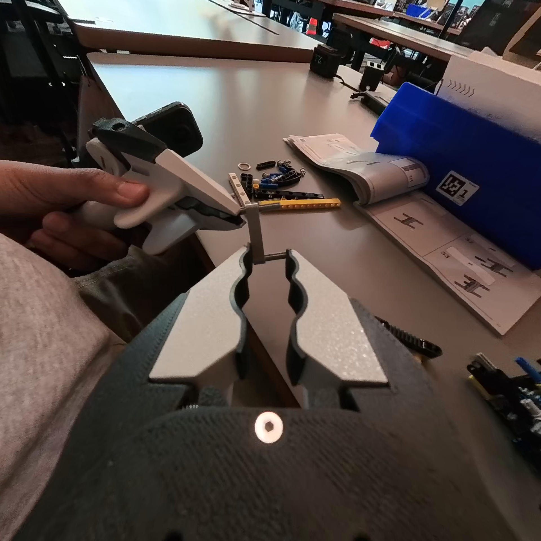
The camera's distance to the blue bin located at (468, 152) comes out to 10.8 inches.
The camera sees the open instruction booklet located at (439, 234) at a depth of 10.9 inches.
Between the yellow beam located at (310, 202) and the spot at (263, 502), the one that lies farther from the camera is the yellow beam located at (310, 202).
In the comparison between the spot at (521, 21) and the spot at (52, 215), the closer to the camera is the spot at (52, 215).
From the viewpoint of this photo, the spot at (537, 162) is 9.1 inches away.
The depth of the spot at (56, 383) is 3.9 inches.
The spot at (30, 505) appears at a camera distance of 3.4 inches.
